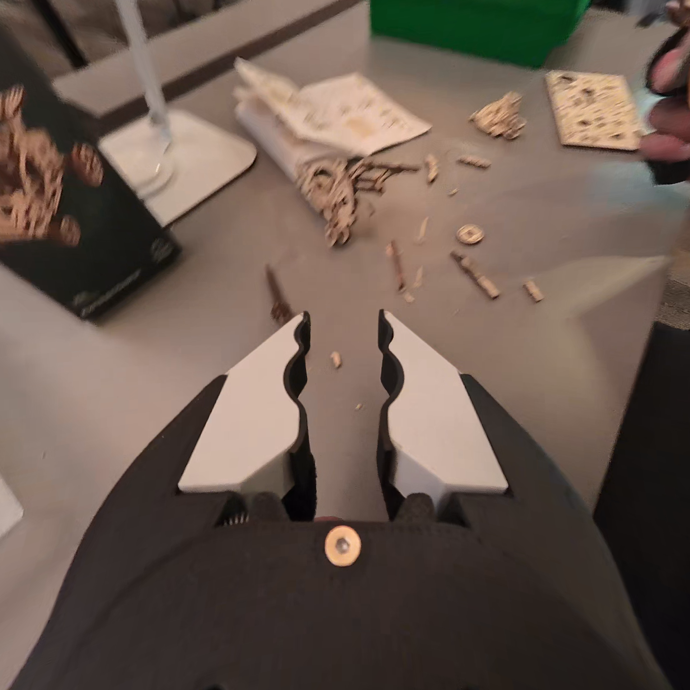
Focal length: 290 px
camera-to-point at (436, 493) distance (m) = 0.063
depth to the point at (302, 335) (m) = 0.120
sensor-to-point at (644, 218) distance (m) = 0.271
the point at (603, 341) distance from lens (m) = 0.215
